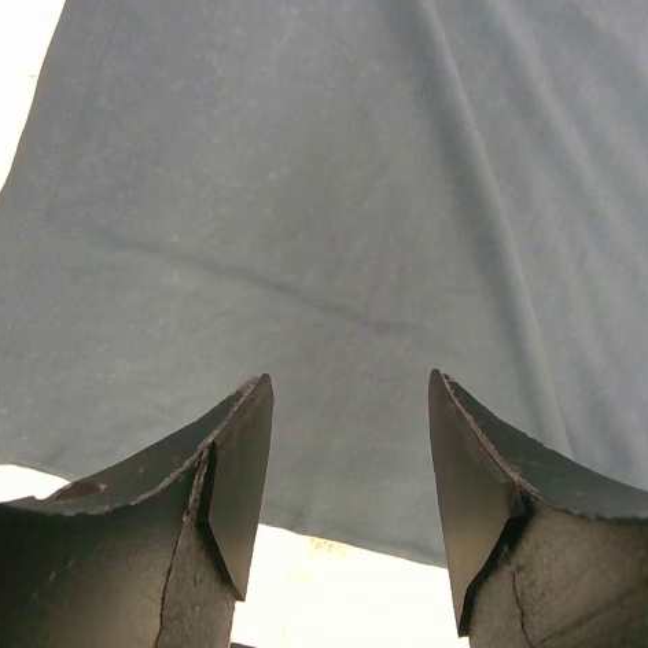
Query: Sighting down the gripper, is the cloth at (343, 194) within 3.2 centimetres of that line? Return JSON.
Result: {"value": false}
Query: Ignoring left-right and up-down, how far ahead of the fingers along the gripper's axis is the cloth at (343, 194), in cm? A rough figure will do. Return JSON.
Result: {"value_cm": 17}
